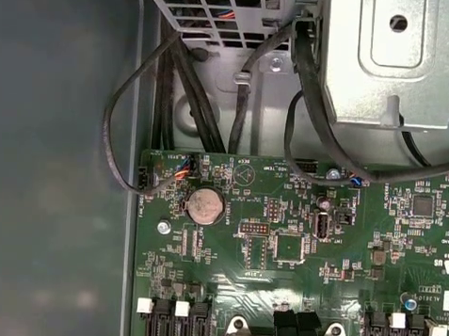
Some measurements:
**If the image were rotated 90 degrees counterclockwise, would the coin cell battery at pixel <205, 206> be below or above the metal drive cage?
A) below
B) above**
A

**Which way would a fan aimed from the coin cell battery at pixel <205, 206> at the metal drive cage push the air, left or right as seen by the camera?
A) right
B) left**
A

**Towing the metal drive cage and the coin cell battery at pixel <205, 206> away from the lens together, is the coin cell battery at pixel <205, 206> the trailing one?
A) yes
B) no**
B

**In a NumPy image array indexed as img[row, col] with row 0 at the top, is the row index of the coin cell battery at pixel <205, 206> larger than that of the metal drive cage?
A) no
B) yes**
B

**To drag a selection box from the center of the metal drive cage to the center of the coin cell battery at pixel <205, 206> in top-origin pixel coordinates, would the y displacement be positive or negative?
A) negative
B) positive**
B

